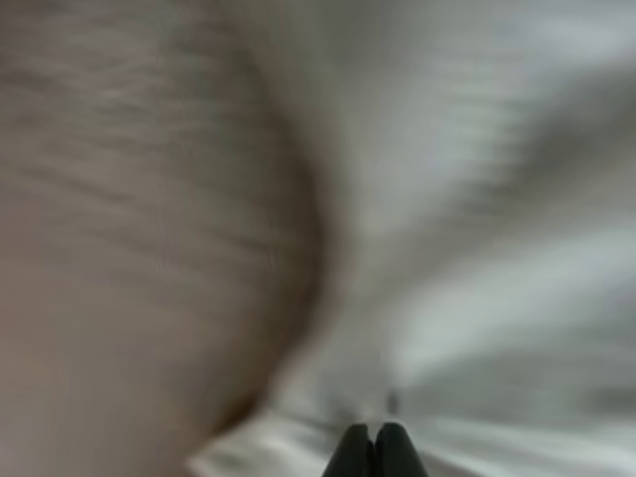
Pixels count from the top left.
[request] Which is the more distant of point (0, 384) and point (251, 163)? Tell me briefly.
[reply] Point (0, 384).
[request] Between point (251, 163) and point (0, 384), what's the distance? Answer in a sentence.
[reply] They're about 15.2 cm apart.
[request] Estimate, in the real 3D scene, the distance from point (251, 304) to point (332, 449). Tell me briefly.
[reply] Looks like 4.9 cm.
[request] What's the depth of point (251, 304) in this frame? Tell me briefly.
[reply] Close to 10.9 cm.
[request] Where along the depth axis is point (181, 432), counting from the camera? Answer in a sentence.
[reply] Its depth is about 16.7 cm.
[request] Judging from the image, how far is point (353, 460) from point (42, 121)? Tell me briefly.
[reply] Roughly 6.6 cm.
